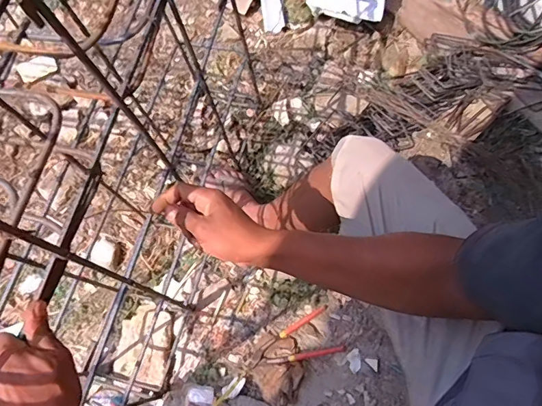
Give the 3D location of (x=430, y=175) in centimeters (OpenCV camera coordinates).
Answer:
(41.8, -7.3, 113.0)

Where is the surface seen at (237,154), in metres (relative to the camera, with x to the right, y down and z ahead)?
(-0.089, -0.129, 1.131)

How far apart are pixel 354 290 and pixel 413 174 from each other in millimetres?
229

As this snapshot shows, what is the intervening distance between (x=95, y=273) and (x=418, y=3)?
46.78 inches

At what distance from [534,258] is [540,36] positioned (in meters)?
1.105

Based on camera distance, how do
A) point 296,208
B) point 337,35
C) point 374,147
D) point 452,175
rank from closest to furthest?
1. point 374,147
2. point 296,208
3. point 452,175
4. point 337,35

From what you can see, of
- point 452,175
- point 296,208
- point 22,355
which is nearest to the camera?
point 22,355

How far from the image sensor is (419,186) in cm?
63.4

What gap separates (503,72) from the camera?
1.203m

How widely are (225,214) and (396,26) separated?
1018 millimetres

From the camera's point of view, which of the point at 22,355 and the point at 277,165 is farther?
the point at 277,165

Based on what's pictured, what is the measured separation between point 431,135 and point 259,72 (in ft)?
1.618

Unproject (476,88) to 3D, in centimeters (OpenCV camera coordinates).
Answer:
(55.8, -31.1, 116.7)

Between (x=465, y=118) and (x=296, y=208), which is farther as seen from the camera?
(x=465, y=118)

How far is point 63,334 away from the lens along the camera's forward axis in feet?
3.240

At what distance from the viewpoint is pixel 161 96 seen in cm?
119.3

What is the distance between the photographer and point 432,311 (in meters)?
0.485

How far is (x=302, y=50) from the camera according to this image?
1.201m

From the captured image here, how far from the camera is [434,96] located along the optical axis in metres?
1.139

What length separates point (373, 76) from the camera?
1196mm

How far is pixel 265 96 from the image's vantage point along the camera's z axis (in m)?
1.179

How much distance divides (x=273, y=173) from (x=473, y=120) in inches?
22.09

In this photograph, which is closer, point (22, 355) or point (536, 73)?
point (22, 355)
